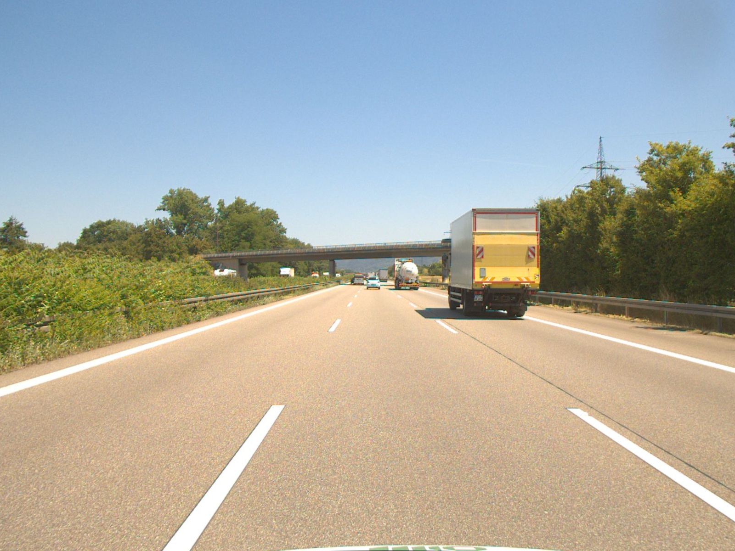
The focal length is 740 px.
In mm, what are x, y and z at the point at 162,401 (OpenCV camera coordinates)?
(-2448, 1438, 8958)

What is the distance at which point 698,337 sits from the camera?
19100 mm

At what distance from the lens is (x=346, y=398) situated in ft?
30.5

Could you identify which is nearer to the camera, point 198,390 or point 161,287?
point 198,390

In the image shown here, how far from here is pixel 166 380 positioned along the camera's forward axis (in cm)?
1086

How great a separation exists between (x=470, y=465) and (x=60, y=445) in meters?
3.65

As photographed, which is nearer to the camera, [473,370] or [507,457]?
[507,457]

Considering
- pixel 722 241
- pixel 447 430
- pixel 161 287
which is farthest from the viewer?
pixel 722 241

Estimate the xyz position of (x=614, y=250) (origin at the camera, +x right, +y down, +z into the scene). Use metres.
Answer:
(13.10, -1.28, 38.94)

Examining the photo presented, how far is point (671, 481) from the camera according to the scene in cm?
553

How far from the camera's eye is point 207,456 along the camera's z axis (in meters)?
6.33

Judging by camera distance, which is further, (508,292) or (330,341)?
(508,292)

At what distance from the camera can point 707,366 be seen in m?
12.8

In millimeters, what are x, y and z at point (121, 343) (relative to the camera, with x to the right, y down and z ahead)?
(-5434, 1436, 16557)

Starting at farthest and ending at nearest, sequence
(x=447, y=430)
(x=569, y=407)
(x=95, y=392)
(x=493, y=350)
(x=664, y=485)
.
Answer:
1. (x=493, y=350)
2. (x=95, y=392)
3. (x=569, y=407)
4. (x=447, y=430)
5. (x=664, y=485)

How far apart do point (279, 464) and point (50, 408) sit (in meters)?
3.77

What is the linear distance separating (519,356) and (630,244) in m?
23.7

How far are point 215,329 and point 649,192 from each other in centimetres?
2169

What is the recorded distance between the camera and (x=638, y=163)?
33255 mm

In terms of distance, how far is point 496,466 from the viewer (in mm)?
5982

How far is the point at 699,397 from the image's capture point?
947cm

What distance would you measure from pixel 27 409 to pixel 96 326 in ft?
25.1

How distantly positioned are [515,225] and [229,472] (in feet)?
72.2
